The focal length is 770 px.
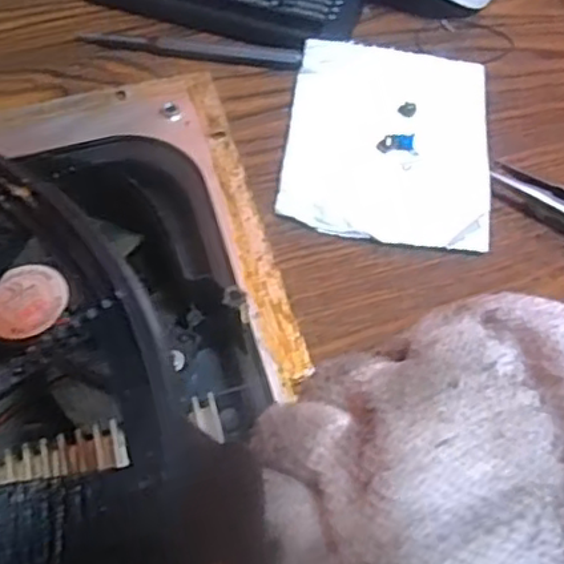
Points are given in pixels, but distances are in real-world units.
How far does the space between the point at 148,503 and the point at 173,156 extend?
0.201 meters

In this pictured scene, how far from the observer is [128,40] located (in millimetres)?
424

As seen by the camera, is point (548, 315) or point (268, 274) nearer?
point (548, 315)

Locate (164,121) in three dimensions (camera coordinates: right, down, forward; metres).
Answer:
(-0.061, -0.084, 0.395)

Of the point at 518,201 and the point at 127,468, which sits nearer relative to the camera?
the point at 127,468

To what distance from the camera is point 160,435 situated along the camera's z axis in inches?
7.03

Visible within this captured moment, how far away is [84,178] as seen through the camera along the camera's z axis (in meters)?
0.324

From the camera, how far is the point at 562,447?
17.1 centimetres

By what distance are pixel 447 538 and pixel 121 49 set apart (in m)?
0.343

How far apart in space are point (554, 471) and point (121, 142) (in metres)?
0.235

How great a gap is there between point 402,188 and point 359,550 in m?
0.235

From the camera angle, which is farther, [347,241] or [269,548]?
[347,241]

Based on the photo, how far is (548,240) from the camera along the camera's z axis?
364 mm

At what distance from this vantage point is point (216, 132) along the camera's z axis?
1.285ft

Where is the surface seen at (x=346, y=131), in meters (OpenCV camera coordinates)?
(0.034, -0.080, 0.395)

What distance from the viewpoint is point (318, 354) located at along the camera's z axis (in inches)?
13.07

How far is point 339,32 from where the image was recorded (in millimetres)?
423

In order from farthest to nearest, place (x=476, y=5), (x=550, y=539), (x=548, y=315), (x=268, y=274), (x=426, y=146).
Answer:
(x=476, y=5)
(x=426, y=146)
(x=268, y=274)
(x=548, y=315)
(x=550, y=539)

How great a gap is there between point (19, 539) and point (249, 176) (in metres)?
0.228

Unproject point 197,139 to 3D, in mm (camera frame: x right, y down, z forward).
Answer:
(-43, -73, 387)

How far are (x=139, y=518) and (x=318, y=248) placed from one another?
20.3cm

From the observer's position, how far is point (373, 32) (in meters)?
0.437

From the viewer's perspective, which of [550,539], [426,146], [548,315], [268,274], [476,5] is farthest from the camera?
[476,5]
